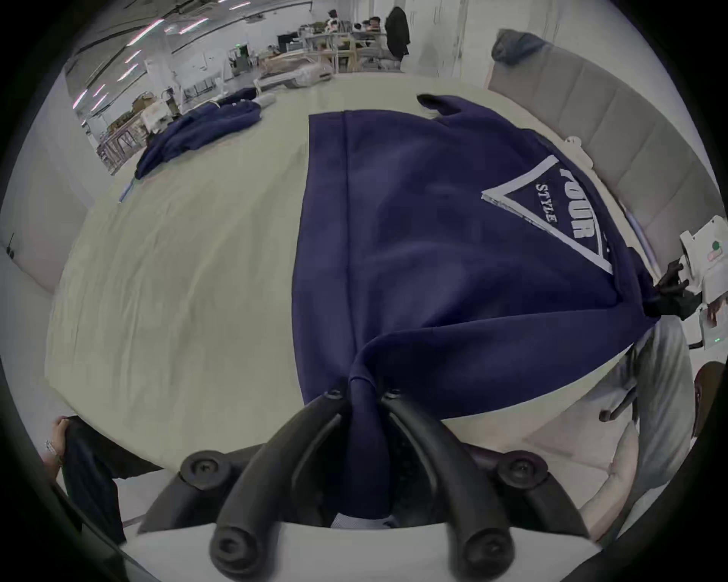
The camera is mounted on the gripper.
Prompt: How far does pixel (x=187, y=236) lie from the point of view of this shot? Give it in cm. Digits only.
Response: 19.5

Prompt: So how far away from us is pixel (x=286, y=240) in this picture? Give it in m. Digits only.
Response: 0.186

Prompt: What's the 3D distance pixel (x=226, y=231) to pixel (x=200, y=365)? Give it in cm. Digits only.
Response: 13.8

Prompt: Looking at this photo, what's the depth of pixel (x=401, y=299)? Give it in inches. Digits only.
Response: 5.6

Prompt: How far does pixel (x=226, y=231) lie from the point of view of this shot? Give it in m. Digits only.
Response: 0.194

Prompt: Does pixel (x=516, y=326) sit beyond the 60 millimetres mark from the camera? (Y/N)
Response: Y

